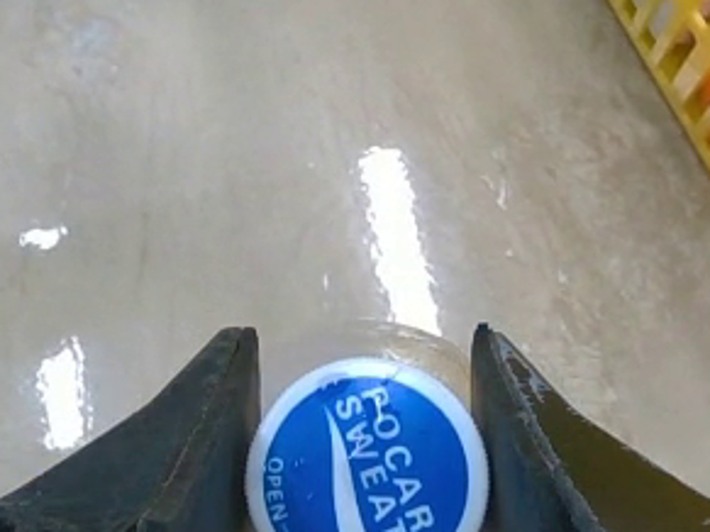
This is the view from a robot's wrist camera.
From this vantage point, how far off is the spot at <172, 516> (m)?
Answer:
Approximately 0.080 m.
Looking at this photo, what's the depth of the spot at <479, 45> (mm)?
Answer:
I'd estimate 382 mm.
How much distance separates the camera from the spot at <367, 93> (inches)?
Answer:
It's roughly 14.8 in from the lens.
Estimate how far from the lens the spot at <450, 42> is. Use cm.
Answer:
38.2 cm or so.
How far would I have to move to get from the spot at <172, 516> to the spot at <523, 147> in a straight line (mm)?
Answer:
Somewhere around 308 mm.
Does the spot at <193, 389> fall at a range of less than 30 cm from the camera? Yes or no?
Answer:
Yes.
